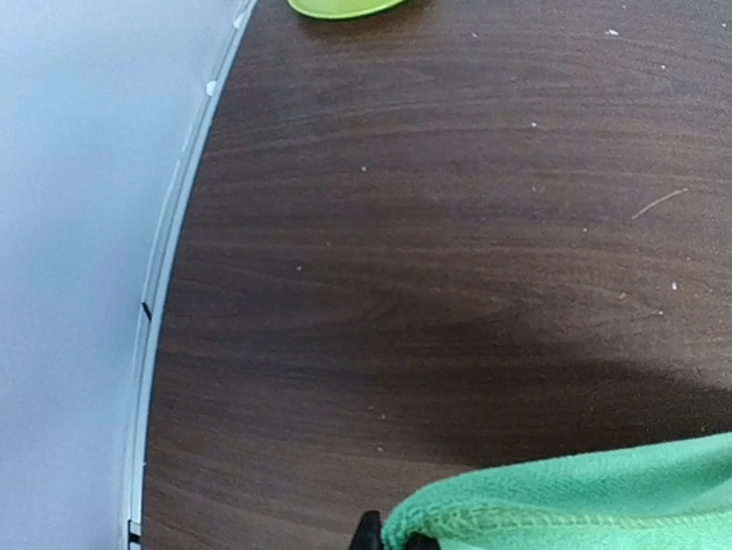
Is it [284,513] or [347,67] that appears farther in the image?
[347,67]

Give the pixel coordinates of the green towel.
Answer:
[618,526]

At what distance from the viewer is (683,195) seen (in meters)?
0.26

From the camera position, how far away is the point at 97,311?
0.30 m

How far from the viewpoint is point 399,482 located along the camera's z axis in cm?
24.5

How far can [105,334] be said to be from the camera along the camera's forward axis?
0.31 meters

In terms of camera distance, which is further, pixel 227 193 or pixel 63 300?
pixel 227 193

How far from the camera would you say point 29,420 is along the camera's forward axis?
23.6cm

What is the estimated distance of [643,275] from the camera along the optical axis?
0.819 ft

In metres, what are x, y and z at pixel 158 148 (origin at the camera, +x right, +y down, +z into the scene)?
(-0.191, -0.118, 0.372)

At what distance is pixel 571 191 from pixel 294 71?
0.856ft

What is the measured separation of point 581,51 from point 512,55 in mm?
62

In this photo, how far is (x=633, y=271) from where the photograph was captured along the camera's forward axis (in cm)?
25.2

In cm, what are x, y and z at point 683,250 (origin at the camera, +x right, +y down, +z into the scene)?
(21.2, -1.9, 24.7)

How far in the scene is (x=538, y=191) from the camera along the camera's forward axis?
11.22 inches

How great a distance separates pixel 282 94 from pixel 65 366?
0.923ft

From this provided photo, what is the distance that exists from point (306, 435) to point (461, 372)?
105mm

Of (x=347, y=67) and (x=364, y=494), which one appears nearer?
(x=364, y=494)
